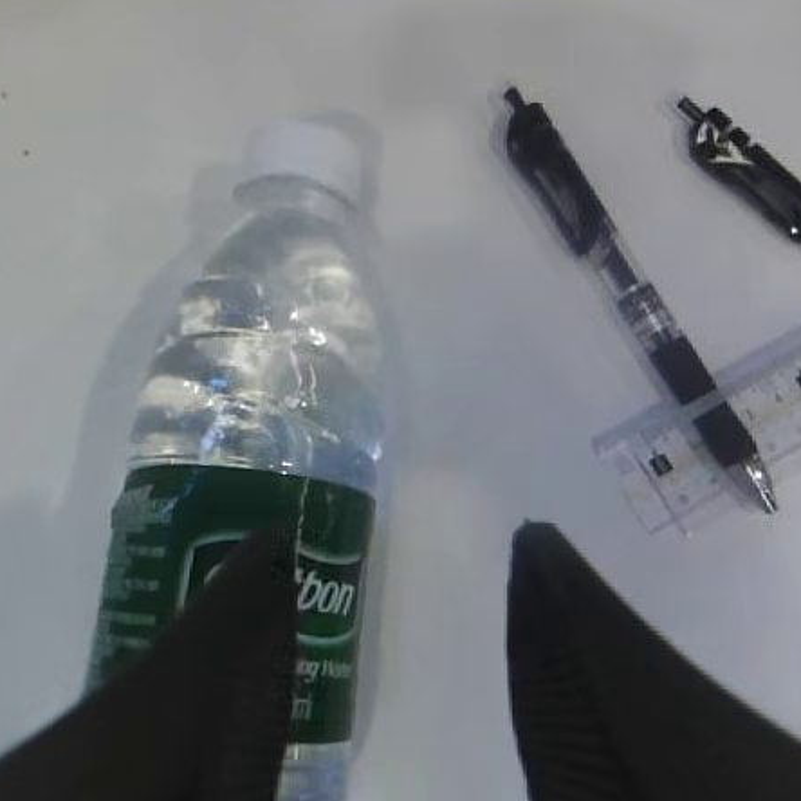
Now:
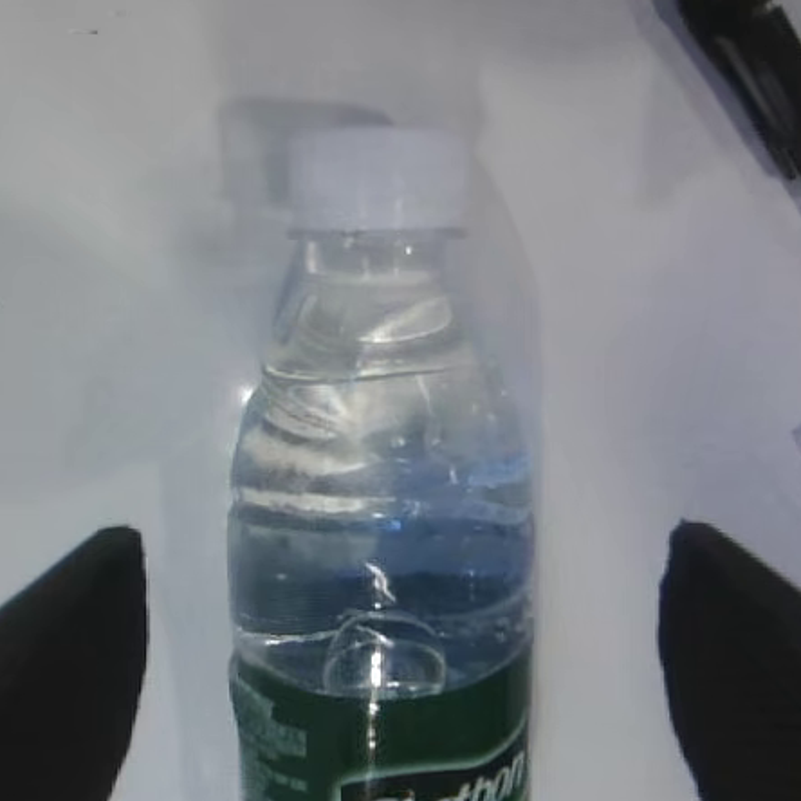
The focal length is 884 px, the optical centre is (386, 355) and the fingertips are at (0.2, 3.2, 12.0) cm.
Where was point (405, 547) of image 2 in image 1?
[285, 361]
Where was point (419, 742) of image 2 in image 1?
[269, 510]
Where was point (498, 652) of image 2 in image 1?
[351, 470]
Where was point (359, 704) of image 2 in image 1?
[225, 471]
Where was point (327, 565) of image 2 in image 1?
[221, 366]
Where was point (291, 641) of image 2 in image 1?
[178, 427]
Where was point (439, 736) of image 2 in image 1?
[286, 510]
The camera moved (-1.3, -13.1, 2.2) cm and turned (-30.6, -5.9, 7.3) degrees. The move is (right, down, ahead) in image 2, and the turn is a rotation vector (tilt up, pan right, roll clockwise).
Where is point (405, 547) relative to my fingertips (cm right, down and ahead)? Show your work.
Match in image 1: (285, 361)
Lens distortion: small
With the camera's turn undone = (285, 361) rotated by (30.6, 5.9, -7.3) degrees = (338, -147)
Disparity in y = -147 − 547 = -694 px
Pixels from centre = -147 − 355 = -502 px
Depth = (focal length × move down − pixels from centre × move ahead) / disparity = (884 × (-13.1) − (-502) × 2.2) / (-694) = (-11580.4 − (-1104.4)) / (-694) = -10476 / (-694) = 15.1 cm
Right of the camera = (x − centre x) × depth / focal length = (405 − 386) × 15.1 / 884 = 0.3 cm
Down from the camera = (y − centre y) × depth / focal length = (547 − 355) × 15.1 / 884 = 3.3 cm
Offset = (right, down, depth) − fingertips = (0.3, 3.3, 15.1) − (0.2, 3.2, 12.0) = (0.1, 0.1, 3.1) cm
Between the fingers? no
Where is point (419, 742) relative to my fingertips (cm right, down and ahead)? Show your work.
Match in image 1: (269, 510)
Lens distortion: small
With the camera's turn undone = (269, 510) rotated by (30.6, 5.9, -7.3) degrees = (349, 32)
Disparity in y = 32 − 742 = -710 px
Pixels from centre = 32 − 355 = -323 px
Depth = (focal length × move down − pixels from centre × move ahead) / disparity = (884 × (-13.1) − (-323) × 2.2) / (-710) = (-11580.4 − (-710.6)) / (-710) = -10869.8 / (-710) = 15.3 cm
Right of the camera = (x − centre x) × depth / focal length = (419 − 386) × 15.3 / 884 = 0.6 cm
Down from the camera = (y − centre y) × depth / focal length = (742 − 355) × 15.3 / 884 = 6.7 cm
Offset = (right, down, depth) − fingertips = (0.6, 6.7, 15.3) − (0.2, 3.2, 12.0) = (0.4, 3.5, 3.3) cm
Between the fingers? no
